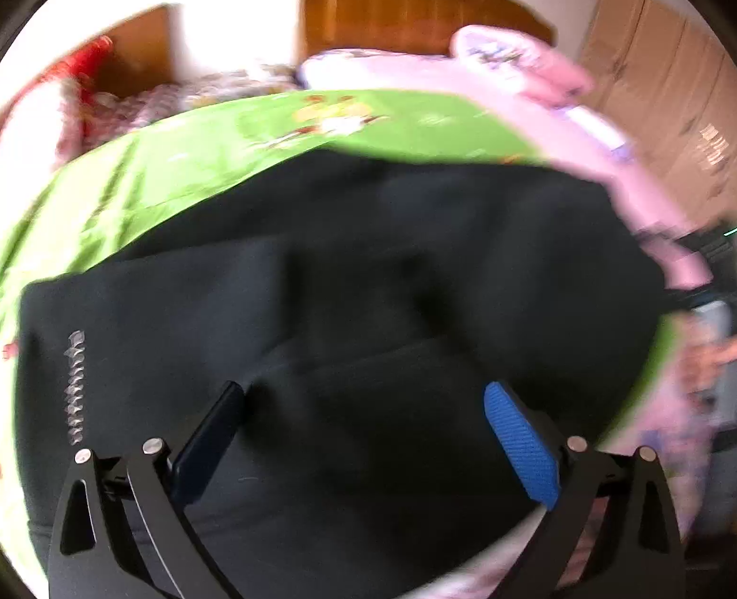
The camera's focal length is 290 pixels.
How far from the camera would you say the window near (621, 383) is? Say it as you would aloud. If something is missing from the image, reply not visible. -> not visible
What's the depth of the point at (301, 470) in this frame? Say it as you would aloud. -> ten centimetres
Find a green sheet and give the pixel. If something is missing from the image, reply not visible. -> (187, 150)
